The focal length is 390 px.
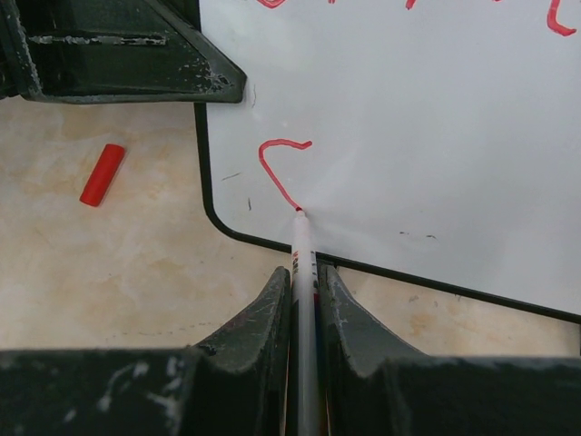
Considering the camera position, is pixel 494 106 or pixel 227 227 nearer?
pixel 494 106

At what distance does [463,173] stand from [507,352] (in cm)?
11.6

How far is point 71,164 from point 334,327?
0.247 metres

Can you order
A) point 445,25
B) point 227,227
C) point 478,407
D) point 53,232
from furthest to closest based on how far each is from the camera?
point 53,232, point 227,227, point 445,25, point 478,407

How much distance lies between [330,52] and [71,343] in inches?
8.47

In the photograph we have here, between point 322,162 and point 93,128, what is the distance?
0.182m

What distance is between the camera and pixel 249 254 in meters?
0.242

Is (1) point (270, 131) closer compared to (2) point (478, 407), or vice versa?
(2) point (478, 407)

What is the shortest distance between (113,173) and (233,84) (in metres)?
0.134

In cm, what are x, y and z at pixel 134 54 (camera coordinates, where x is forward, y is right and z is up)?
(16.4, -6.3, 6.7)

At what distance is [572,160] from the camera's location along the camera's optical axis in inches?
5.81

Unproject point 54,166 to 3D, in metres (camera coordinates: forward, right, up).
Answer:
(0.273, -0.157, 0.034)

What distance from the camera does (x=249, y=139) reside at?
189mm

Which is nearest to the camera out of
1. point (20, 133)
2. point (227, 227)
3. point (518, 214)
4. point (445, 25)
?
point (445, 25)

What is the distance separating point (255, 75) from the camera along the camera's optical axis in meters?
0.171

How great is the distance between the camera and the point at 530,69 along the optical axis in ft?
0.445

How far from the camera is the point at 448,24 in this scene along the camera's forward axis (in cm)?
13.7

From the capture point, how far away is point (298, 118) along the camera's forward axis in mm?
175

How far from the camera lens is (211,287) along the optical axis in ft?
0.782

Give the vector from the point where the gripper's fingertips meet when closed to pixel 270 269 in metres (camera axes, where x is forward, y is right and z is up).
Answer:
(0.089, -0.019, -0.009)

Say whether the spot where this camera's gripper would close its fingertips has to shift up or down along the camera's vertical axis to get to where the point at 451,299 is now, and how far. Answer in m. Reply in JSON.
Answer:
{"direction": "down", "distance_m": 0.026}

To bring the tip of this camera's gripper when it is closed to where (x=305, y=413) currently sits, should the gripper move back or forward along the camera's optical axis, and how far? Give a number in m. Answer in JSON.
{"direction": "back", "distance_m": 0.061}

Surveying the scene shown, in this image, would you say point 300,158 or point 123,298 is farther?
point 123,298

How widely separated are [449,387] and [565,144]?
0.505 ft

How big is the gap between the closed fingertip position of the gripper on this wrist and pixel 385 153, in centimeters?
6.5

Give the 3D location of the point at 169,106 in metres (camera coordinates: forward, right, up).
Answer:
(0.280, -0.084, 0.077)

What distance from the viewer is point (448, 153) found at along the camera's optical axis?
16.2cm
